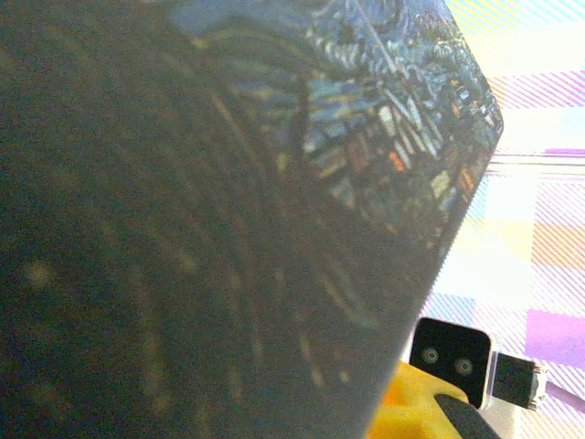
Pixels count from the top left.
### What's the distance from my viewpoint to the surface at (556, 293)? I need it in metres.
0.667 metres

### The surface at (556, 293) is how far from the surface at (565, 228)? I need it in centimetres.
13.3 centimetres

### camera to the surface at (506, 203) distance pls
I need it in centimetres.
76.0 centimetres

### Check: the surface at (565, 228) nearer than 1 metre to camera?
yes

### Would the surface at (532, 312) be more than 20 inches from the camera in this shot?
yes

